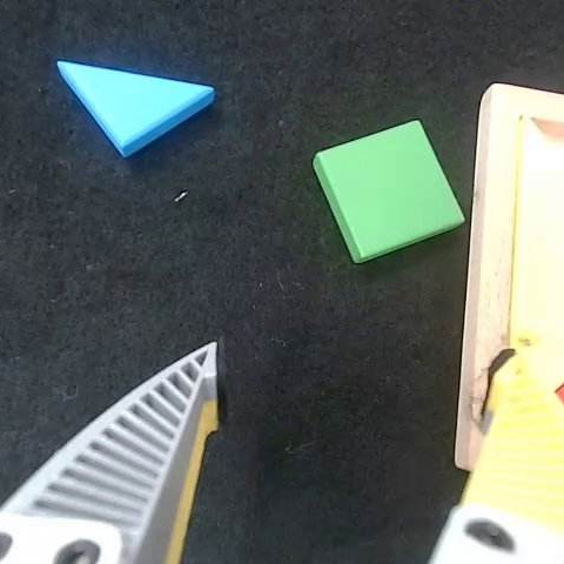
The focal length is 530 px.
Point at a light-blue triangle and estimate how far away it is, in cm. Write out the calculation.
Location: (139, 102)
Edge pixels: (122, 155), (136, 74)
Apparent size = √((136 - 122)² + (155 - 74)²) = 82 px
Physical size ≈ 2.6 cm
Depth = focal length · physical size / apparent size = 530 · 2.6 / 82 = 16.8 cm
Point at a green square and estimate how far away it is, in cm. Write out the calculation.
Location: (387, 188)
Edge pixels: (331, 211), (441, 169)
Apparent size = √((441 - 331)² + (211 - 169)²) = 118 px
Physical size ≈ 3.5 cm
Depth = focal length · physical size / apparent size = 530 · 3.5 / 118 = 15.7 cm
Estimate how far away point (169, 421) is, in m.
0.102
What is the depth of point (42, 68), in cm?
16.7
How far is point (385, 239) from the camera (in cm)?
15.6
